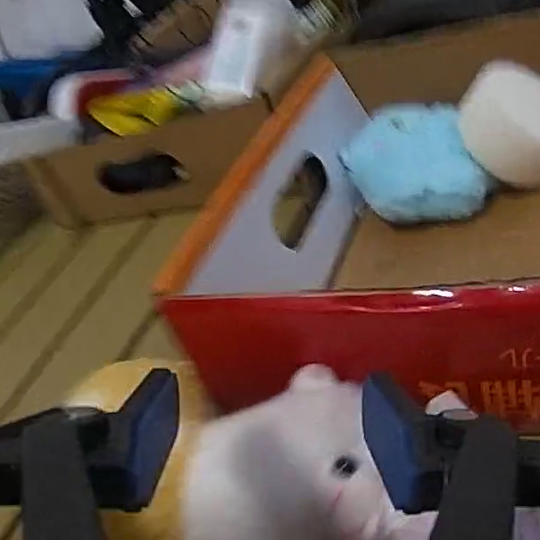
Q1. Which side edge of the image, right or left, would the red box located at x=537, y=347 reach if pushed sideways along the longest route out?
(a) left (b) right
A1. a

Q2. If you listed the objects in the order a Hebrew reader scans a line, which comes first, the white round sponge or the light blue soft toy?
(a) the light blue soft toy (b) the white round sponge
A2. b

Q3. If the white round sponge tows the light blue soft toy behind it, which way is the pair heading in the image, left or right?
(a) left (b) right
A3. b

